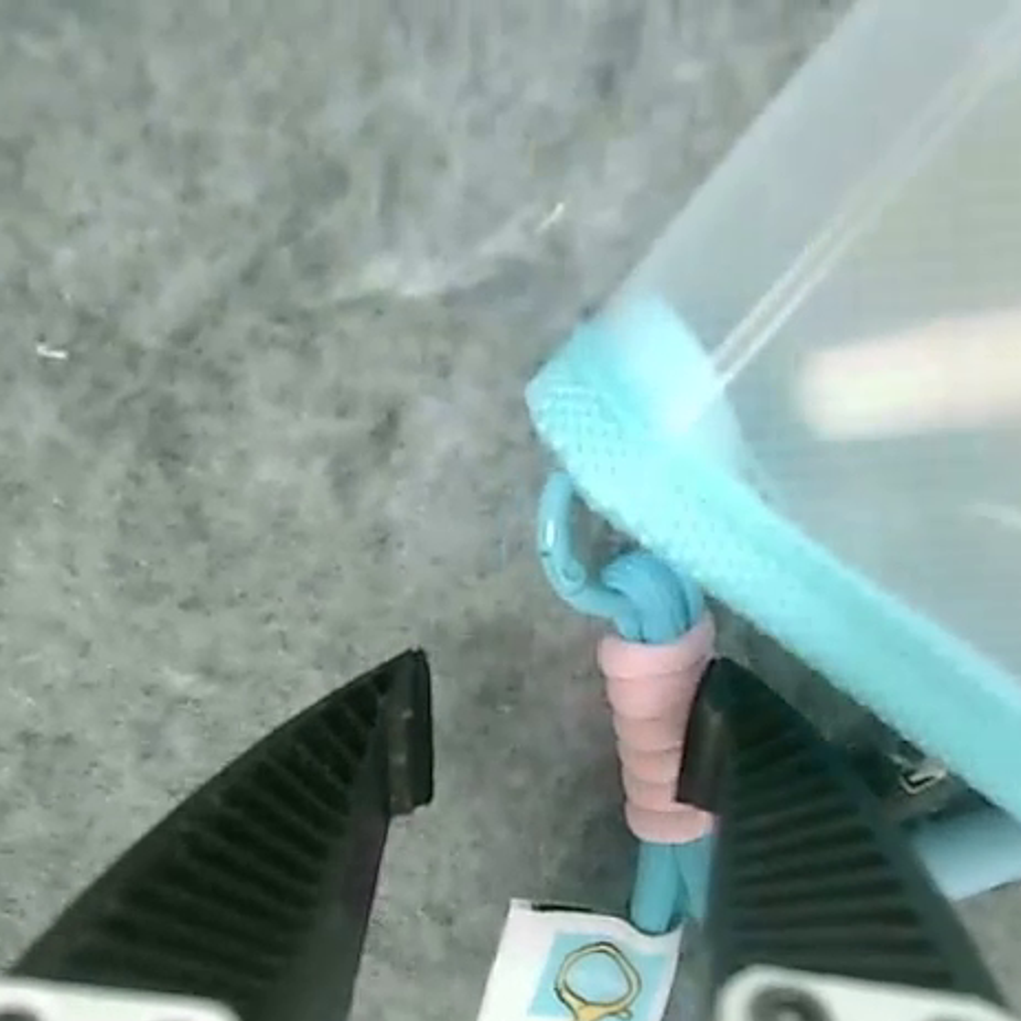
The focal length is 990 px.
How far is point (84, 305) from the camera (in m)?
0.111
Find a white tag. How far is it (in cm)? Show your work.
Pixel: (578, 982)
Edges: (491, 976), (661, 1013)
Apparent size = sqrt((661 - 491)^2 + (1013 - 976)^2) = 174 px
Physical size ≈ 2.7 cm
Depth = focal length * physical size / apparent size = 990 * 2.7 / 174 = 15.4 cm
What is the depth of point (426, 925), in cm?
15.5
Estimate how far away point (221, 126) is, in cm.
10.3
